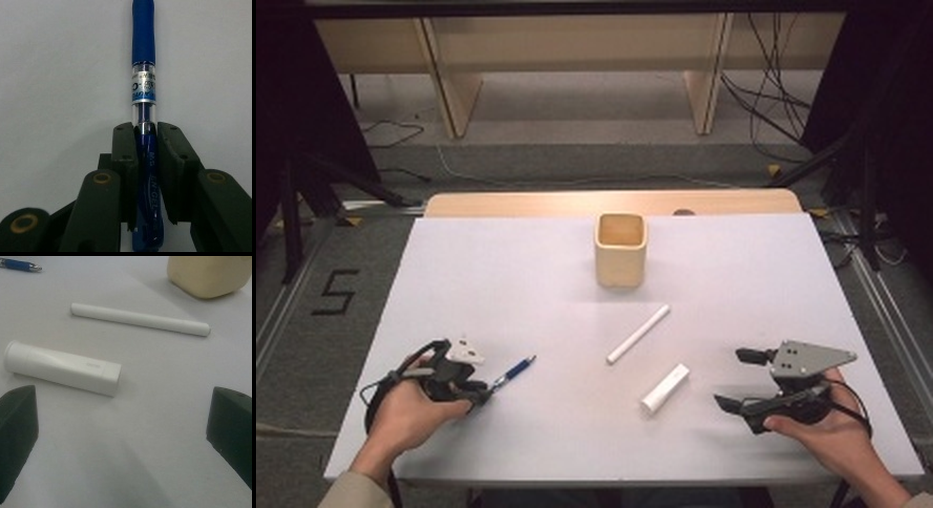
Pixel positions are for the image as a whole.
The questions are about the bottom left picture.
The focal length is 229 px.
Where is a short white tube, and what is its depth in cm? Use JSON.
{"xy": [63, 367], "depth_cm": 17.1}
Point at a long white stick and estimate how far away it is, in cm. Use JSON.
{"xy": [140, 319], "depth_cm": 24.0}
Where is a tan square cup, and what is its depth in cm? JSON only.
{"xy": [210, 274], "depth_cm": 25.4}
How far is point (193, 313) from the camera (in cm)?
26.3
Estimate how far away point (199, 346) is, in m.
0.225
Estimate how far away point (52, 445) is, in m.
0.153
